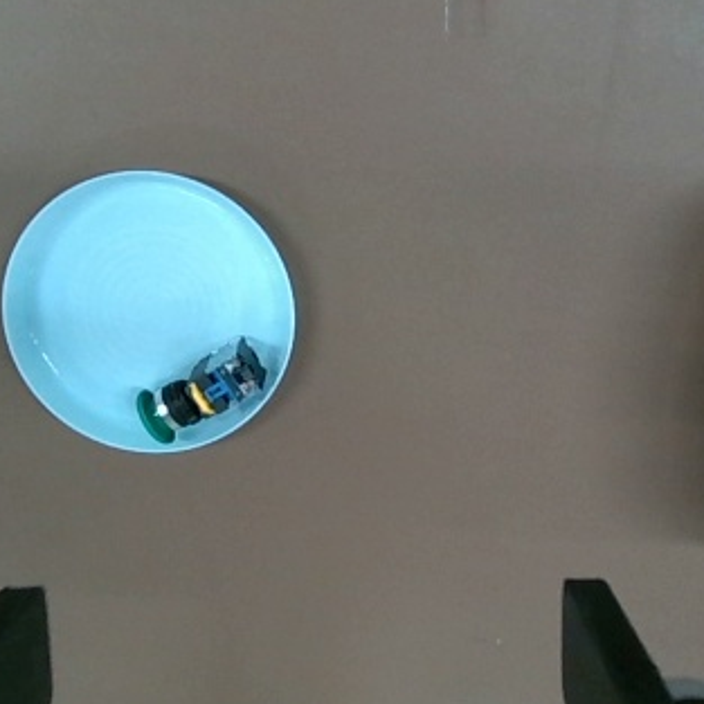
(1) 9.3 cm: is the blue plate at pixel (x=100, y=284) wider than that?
Solution: yes
